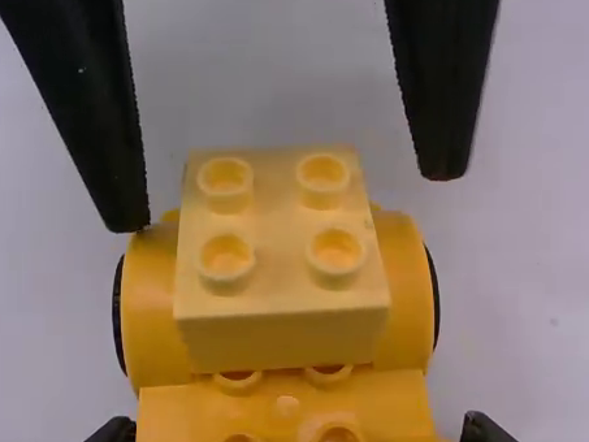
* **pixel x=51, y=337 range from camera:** 4.5 inches
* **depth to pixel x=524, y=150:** 6.1 inches
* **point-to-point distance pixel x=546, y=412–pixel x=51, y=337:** 4.4 inches
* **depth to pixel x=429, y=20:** 3.2 inches
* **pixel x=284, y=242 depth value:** 3.1 inches
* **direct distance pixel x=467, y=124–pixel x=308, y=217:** 1.2 inches
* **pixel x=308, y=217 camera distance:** 3.3 inches
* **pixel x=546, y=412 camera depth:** 4.2 inches
